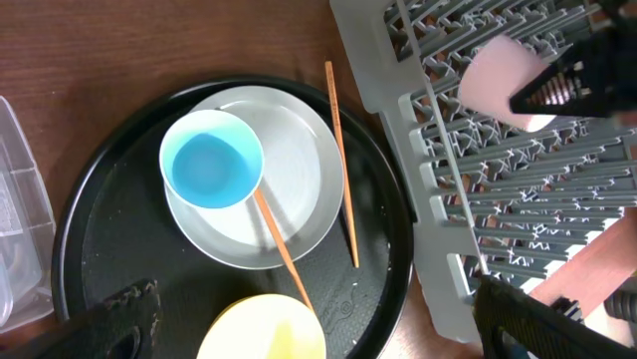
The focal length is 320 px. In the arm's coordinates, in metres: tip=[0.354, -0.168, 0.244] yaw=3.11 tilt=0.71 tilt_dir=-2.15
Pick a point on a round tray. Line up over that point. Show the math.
Round tray: at (95, 250)
Spot straight below the gripper: (215, 244)
Gap right in the image ≈ -0.100 m
Gap up in the image ≈ -0.004 m
Image right, in the arm's axes = (cos(yaw), sin(yaw)) = (cos(3.11), sin(3.11)) = (-1.000, 0.032)
Image up, in the arm's axes = (-sin(yaw), cos(yaw)) = (-0.032, -1.000)
Move = gap right × image right + gap up × image up = -0.100 × (-1.000, 0.032) + (-0.004) × (-0.032, -1.000) = (0.100, 0.001) m
New position = tip + move = (0.354, -0.168) + (0.100, 0.001) = (0.454, -0.167) m
Length of the move = √(0.100² + 0.001²) = 0.100 m
Lined up already (within 0.02 m)? 0.100 ≥ 0.02, so no
